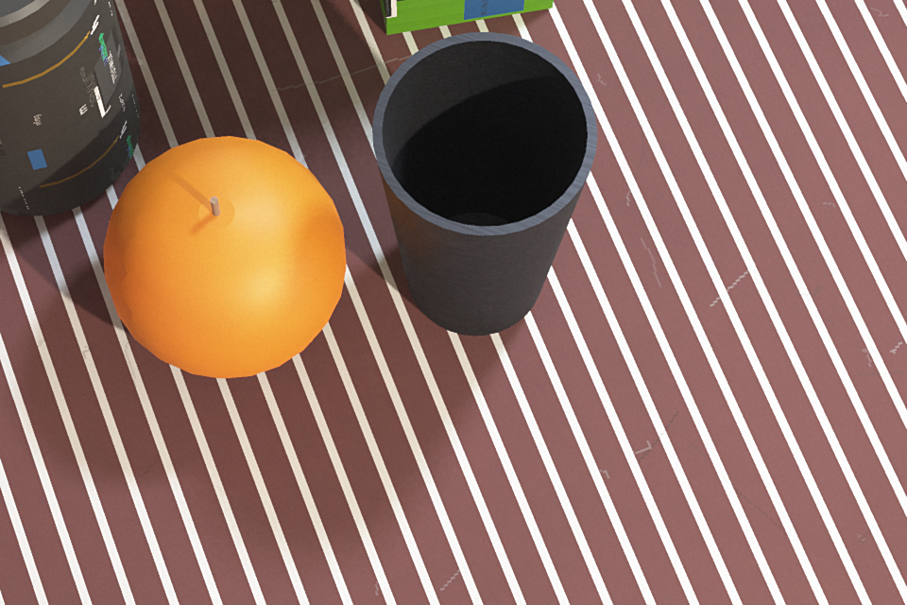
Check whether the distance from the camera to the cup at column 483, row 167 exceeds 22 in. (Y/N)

Y

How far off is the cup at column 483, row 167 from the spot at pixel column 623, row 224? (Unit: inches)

2.5 in

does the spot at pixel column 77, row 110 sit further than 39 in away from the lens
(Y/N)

N

